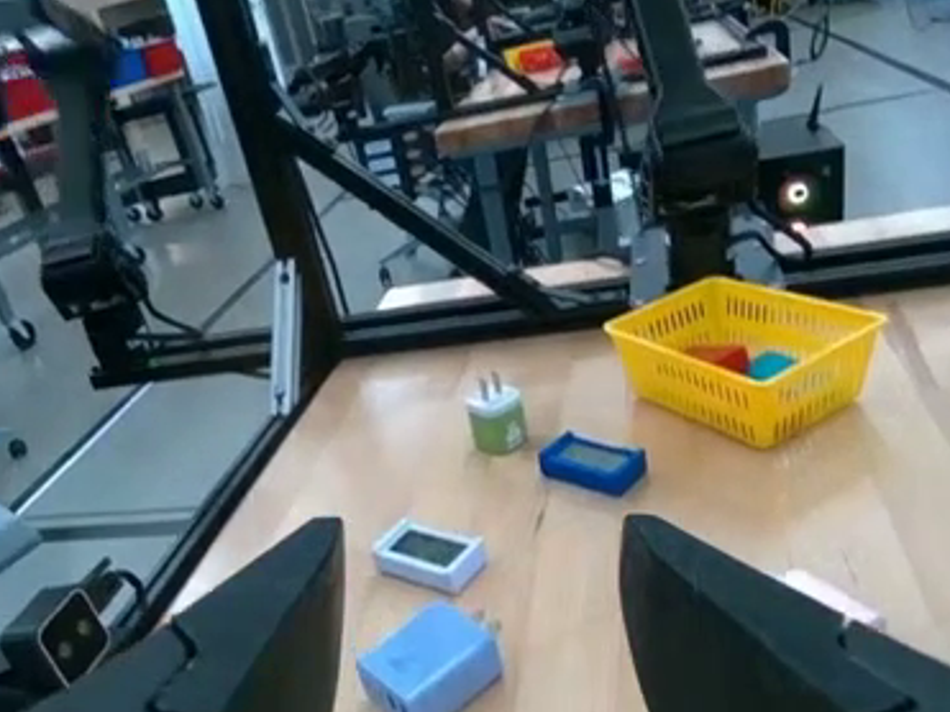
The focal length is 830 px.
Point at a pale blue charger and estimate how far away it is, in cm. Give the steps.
Location: (431, 669)
Endpoints: (382, 705), (482, 625)
Span in pixels = sqrt((482 - 382)**2 + (705 - 625)**2) = 128 px
Physical span ~ 6.0 cm
Depth = focal length * physical span / span in pixels = 830 * 6.0 / 128 = 38.9 cm
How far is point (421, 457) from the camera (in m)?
0.623
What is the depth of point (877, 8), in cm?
530.4
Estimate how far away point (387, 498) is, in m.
0.585
